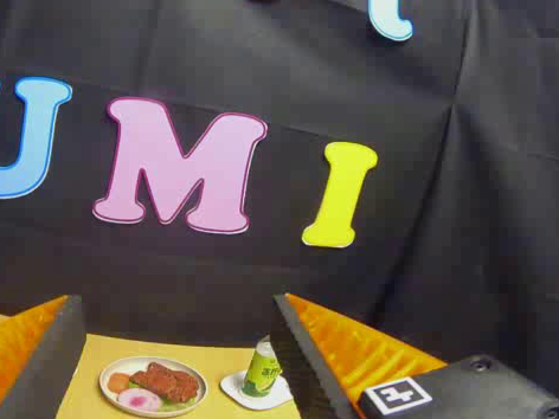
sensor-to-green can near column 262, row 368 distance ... 634 millimeters
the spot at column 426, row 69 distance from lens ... 945 millimeters
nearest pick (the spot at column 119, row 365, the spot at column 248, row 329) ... The spot at column 119, row 365
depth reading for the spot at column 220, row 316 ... 930 millimeters
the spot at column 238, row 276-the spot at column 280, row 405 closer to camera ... The spot at column 280, row 405
